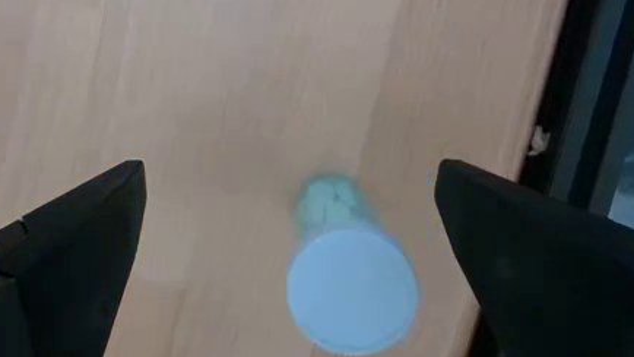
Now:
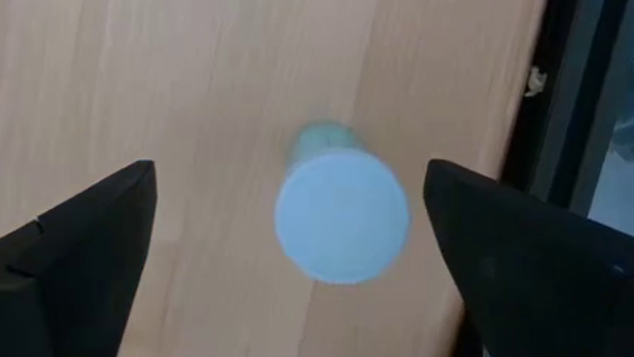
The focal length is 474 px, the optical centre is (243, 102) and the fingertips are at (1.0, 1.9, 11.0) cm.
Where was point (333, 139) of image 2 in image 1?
[340, 195]
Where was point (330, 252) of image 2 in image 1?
[341, 322]
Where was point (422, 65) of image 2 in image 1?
[429, 122]
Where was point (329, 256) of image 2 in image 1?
[339, 327]
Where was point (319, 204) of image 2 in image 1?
[329, 278]
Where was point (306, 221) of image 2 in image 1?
[316, 295]
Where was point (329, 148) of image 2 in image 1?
[337, 210]
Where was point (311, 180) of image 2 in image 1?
[322, 254]
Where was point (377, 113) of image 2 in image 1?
[384, 168]
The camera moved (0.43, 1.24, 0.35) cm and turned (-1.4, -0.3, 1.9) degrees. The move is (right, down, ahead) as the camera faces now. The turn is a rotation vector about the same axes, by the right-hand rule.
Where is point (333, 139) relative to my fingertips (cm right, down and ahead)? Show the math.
Same point in image 1: (340, 195)
Lens distortion: small
With the camera's turn undone = (340, 195) rotated by (1.4, 0.3, -1.9) degrees = (345, 180)
Shift in y = 180 - 139 = 41 px
Pixels from centre = 180 - 102 = 78 px
Depth = (focal length · move down - pixels from centre · move ahead) / shift = (474 · 1.24 - 78 · 0.35) / 41 = (587.76 - 27.3) / 41 = 560.46 / 41 = 13.7 cm
Right of the camera = (x - centre x) · depth / focal length = (333 - 243) · 13.7 / 474 = 2.6 cm
Down from the camera = (y - centre y) · depth / focal length = (139 - 102) · 13.7 / 474 = 1.1 cm
From the fingertips = (right, down, depth) - fingertips = (2.6, 1.1, 13.7) - (1.0, 1.9, 11.0) = (1.6, -0.8, 2.7) cm
Between the fingers? no
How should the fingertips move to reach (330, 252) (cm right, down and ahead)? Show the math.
Same point in image 1: (341, 322)
Lens distortion: small
With the camera's turn undone = (341, 322) rotated by (1.4, 0.3, -1.9) degrees = (349, 305)
Shift in y = 305 - 252 = 53 px
Pixels from centre = 305 - 102 = 203 px
Depth = (focal length · move down - pixels from centre · move ahead) / shift = (474 · 1.24 - 203 · 0.35) / 53 = (587.76 - 71.05) / 53 = 516.71 / 53 = 9.7 cm
Right of the camera = (x - centre x) · depth / focal length = (330 - 243) · 9.7 / 474 = 1.8 cm
Down from the camera = (y - centre y) · depth / focal length = (252 - 102) · 9.7 / 474 = 3.1 cm
From the fingertips = (right, down, depth) - fingertips = (1.8, 3.1, 9.7) - (1.0, 1.9, 11.0) = (0.8, 1.2, -1.3) cm
Between the fingers? yes
